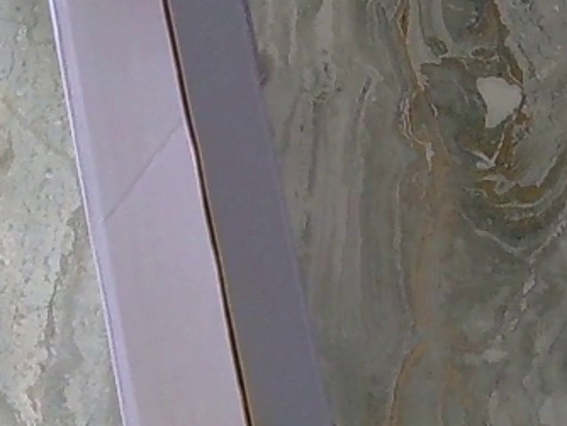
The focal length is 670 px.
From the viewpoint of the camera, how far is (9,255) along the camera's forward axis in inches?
10.64

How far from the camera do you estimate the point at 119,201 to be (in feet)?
0.415

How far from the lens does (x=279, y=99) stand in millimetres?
278

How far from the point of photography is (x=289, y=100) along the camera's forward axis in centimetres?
27.8

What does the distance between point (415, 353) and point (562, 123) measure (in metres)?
0.113

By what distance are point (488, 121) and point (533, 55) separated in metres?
0.035

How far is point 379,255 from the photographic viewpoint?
0.885 feet

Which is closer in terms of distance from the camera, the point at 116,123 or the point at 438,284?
the point at 116,123

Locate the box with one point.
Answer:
(214, 70)

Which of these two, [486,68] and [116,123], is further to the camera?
[486,68]

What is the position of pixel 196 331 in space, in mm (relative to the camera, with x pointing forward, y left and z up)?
(122, 16, -22)

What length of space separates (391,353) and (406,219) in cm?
5.4

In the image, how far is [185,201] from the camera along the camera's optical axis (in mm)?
126

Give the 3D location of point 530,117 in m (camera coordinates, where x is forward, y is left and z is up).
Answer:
(0.277, -0.102, 0.039)

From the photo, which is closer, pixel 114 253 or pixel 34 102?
pixel 114 253

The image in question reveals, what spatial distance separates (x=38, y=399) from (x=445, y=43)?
223 mm

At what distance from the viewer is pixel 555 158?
0.275 m

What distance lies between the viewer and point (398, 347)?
26.5 centimetres
